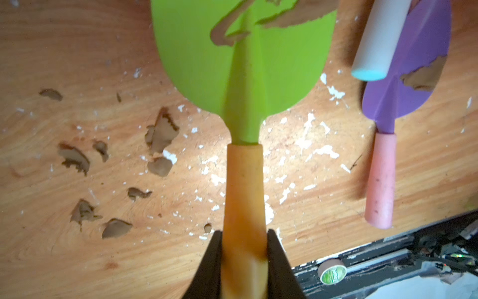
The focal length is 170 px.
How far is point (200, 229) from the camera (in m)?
0.212
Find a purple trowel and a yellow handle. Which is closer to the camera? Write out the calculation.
Purple trowel: pixel (390, 100), depth: about 17.0 cm
Yellow handle: pixel (244, 234), depth: about 6.7 cm
Depths: 6.7 < 17.0
Answer: yellow handle
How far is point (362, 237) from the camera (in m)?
0.255
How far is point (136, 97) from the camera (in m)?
0.146
